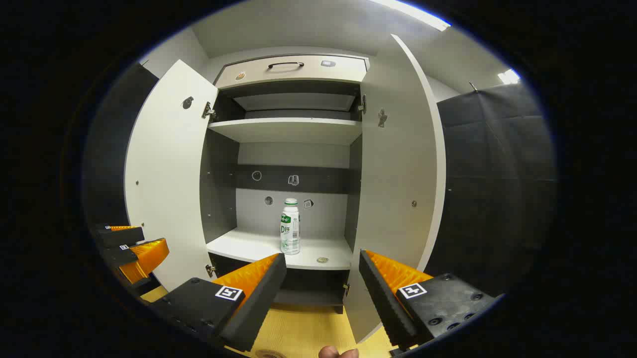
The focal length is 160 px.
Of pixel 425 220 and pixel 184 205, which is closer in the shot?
pixel 425 220

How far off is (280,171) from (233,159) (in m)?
0.225

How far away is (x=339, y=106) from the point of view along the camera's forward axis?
617mm

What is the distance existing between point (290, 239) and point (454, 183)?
3.261 ft

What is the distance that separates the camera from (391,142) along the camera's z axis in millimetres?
241

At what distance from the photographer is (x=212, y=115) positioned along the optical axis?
39.1 centimetres

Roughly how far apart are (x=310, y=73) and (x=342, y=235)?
0.751m

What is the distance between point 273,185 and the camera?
2.292 ft

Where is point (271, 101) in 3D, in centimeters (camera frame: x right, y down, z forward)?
(-19.8, -38.8, 56.9)

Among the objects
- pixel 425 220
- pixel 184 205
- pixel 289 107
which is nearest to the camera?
pixel 425 220

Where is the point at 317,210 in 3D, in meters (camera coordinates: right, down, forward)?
(-0.007, 0.143, 0.710)

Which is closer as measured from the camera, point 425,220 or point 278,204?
point 425,220

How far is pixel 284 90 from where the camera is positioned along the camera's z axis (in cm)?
46.9

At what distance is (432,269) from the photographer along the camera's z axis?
28.67 inches

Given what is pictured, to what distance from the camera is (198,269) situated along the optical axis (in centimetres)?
31.4

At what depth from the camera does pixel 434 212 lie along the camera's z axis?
133 millimetres

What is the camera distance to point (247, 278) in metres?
0.087

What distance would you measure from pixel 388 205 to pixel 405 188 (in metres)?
0.060

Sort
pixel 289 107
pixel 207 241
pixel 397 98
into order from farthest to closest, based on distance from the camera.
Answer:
pixel 289 107 > pixel 207 241 > pixel 397 98

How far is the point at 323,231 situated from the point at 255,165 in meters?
0.468

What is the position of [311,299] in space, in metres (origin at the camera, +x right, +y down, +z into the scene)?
(-0.030, 0.494, 0.444)

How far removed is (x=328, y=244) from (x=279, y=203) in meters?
0.301

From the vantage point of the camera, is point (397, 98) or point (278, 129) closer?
point (397, 98)
